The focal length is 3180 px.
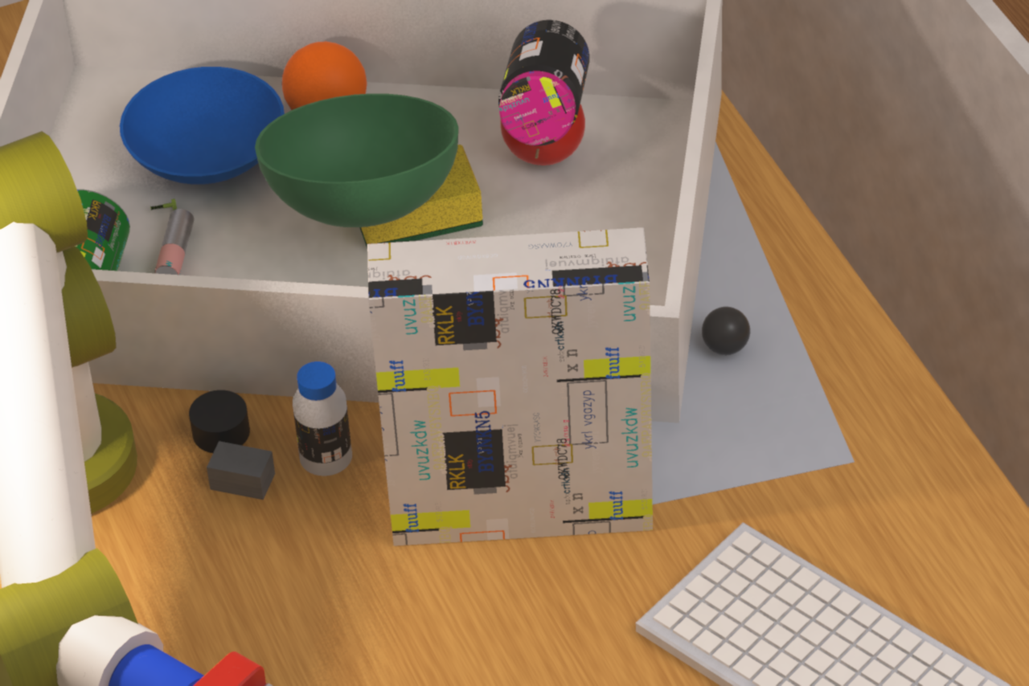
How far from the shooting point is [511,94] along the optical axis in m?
2.591

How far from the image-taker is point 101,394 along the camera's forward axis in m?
2.608

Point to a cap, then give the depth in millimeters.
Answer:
[219, 419], 2547 millimeters

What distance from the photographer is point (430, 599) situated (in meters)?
2.441

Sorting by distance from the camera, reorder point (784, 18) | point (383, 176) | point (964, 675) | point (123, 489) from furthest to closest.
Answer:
point (784, 18) → point (383, 176) → point (123, 489) → point (964, 675)

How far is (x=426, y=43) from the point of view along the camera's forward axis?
9.255 ft

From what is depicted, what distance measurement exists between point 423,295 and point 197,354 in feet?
1.148

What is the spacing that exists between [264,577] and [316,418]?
13.1 centimetres

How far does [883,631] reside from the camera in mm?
2380

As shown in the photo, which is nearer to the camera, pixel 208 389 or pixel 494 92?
pixel 208 389

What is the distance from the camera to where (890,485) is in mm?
2504

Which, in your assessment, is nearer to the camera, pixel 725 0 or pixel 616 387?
pixel 616 387

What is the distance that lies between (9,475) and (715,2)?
81.5 cm

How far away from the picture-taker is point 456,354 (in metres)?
2.330

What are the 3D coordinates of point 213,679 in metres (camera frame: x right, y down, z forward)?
(-0.205, 0.229, 2.165)

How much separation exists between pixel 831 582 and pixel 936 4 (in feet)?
2.023

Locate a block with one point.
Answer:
(240, 470)

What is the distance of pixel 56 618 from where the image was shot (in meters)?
2.199

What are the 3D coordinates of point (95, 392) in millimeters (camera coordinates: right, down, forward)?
(-344, 41, 2610)
